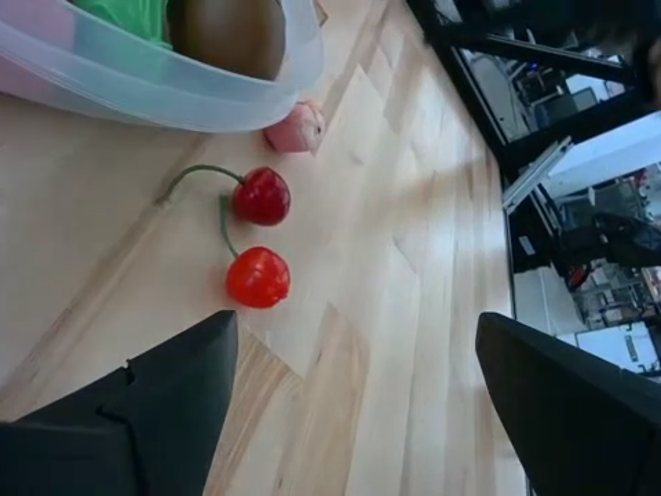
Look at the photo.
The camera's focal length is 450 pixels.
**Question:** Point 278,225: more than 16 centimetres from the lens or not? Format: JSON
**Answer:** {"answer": true}

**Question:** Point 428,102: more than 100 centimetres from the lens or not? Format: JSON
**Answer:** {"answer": false}

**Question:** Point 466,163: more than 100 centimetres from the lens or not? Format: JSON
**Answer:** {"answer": false}

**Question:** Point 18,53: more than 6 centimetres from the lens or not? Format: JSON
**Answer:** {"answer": true}

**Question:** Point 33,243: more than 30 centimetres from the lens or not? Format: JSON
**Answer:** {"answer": false}

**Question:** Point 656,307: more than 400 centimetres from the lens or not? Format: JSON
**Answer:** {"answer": false}

